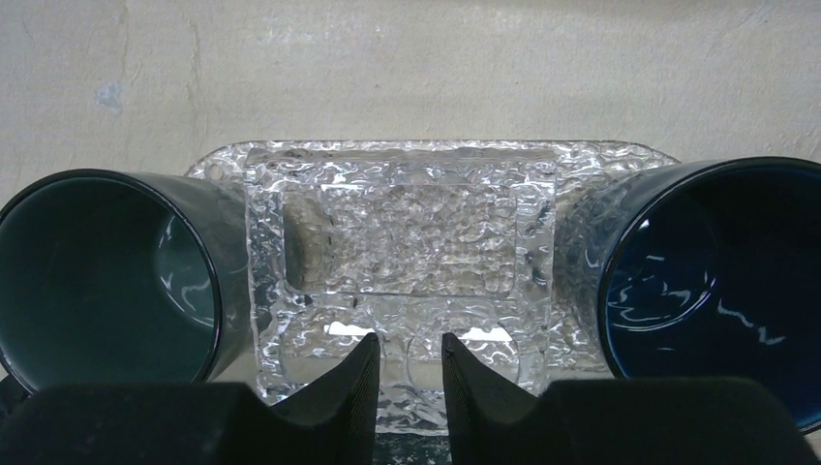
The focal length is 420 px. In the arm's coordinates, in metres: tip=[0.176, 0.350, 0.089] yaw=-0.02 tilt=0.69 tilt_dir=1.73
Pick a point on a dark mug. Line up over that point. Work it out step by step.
Dark mug: pixel (688, 239)
Going straight down, the gripper lands at: (411, 341)
Offset right in the picture: about 0.121 m
Offset up in the picture: about 0.032 m
Picture right, in the arm's axes = (cos(yaw), sin(yaw)) = (cos(-0.02), sin(-0.02)) = (1.000, -0.020)
Picture up, in the arm's axes = (-sin(yaw), cos(yaw)) = (0.020, 1.000)
Move = offset right * picture right + offset up * picture up = 0.121 * (1.000, -0.020) + 0.032 * (0.020, 1.000) = (0.122, 0.030) m
New position = tip + move = (0.176, 0.350) + (0.122, 0.030) = (0.298, 0.380) m
Distance to move = sqrt(0.122^2 + 0.030^2) = 0.126 m
Lined up before the move (within 0.02 m)? 0.126 >= 0.02, so no
